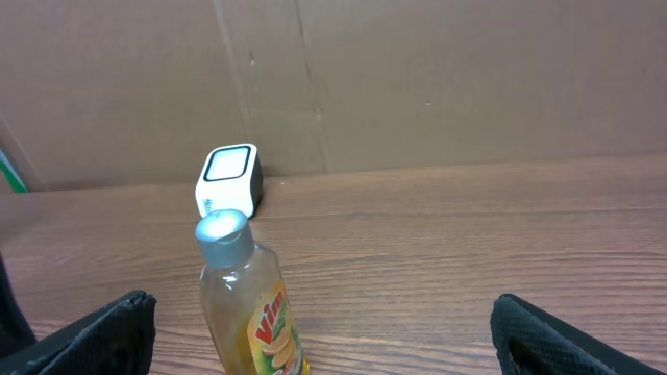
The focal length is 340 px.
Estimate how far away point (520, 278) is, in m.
0.34
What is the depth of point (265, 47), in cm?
57.8
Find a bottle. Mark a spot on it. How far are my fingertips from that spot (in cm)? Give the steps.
Where the fingertips would meet: pixel (329, 310), depth ≈ 9.5 cm
Bottle: pixel (244, 295), depth ≈ 20.3 cm
Ahead = object depth - fingertip depth = 20.3 - 9.5 = 10.8 cm
Right of the fingertips ≈ -5.2 cm
Down from the fingertips ≈ 3.1 cm
Distance = √(ahead² + right² + down²) = √(10.8² + (-5.2)² + 3.1²) = 12.4 cm
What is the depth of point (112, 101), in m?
0.70
